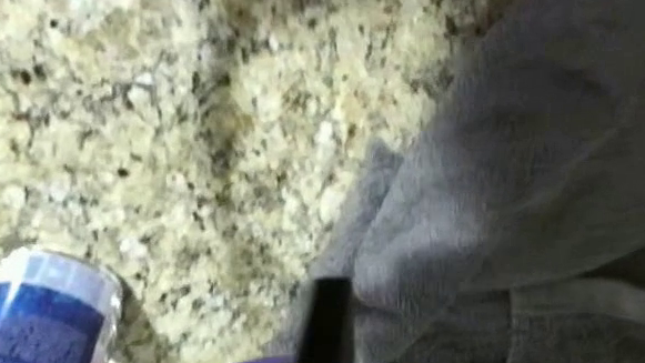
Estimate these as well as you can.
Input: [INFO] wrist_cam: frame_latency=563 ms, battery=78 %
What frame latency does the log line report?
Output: The reported frame latency is 563 ms.
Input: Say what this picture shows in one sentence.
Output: A speckled stone-like surface with a rumpled grey cloth on the right and part of a blue and white cylindrical item at the lower left.
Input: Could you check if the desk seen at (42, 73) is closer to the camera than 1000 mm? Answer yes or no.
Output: yes
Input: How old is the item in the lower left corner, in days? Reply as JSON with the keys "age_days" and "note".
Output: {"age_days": null, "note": "The photo can't show how old the item is."}
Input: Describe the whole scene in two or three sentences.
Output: The view looks down on a cream and tan surface speckled with dark spots. A folded, rumpled grey cloth covers much of the right side, and a blue and white cylindrical item is cut off at the lower left. A blurry dark shape sticks up from the bottom edge near the middle, with a bit of purple beside it.
